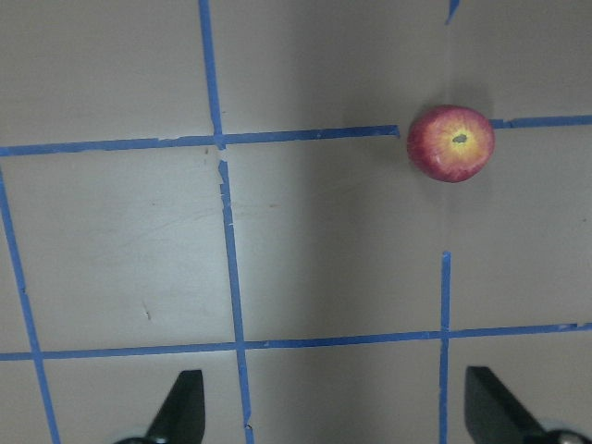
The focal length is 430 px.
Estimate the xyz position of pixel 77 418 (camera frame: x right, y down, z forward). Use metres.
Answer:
(-0.271, 0.239, 0.524)

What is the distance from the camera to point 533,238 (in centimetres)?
47.5

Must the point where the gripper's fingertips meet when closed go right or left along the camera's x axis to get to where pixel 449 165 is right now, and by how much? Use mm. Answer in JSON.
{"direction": "right", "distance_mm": 125}

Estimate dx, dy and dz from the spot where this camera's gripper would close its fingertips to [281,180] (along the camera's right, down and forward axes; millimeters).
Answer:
(-30, -103, 296)

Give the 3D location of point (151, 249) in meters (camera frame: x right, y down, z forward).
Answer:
(-0.162, 0.028, 0.473)

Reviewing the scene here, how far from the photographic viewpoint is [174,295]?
487 millimetres

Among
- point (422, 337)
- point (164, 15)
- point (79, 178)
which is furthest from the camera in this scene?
point (422, 337)

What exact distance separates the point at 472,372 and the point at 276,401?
0.425 m

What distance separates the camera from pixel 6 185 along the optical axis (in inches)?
17.86

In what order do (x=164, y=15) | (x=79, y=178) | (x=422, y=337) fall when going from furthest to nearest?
(x=422, y=337)
(x=79, y=178)
(x=164, y=15)

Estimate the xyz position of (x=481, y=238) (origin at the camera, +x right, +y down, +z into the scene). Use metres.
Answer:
(0.202, 0.016, 0.474)

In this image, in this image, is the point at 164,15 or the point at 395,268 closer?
the point at 164,15

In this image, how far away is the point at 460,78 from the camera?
17.10 inches

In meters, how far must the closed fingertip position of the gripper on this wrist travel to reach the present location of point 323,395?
0.390

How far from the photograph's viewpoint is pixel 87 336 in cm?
49.8

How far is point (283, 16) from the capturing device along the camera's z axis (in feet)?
1.370

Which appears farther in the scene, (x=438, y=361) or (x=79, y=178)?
(x=438, y=361)

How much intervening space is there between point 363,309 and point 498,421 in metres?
0.376

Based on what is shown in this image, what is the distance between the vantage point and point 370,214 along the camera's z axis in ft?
1.530

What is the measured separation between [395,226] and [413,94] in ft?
0.455

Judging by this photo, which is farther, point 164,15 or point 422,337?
point 422,337

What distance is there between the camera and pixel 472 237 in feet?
1.555

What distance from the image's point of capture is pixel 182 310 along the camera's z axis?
491 mm

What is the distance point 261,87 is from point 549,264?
37.3 centimetres

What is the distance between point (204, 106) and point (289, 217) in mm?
144

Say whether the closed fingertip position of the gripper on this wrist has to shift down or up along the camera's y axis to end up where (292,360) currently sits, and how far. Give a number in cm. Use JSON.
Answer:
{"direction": "down", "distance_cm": 10.4}

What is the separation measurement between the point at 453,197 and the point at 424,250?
66 millimetres
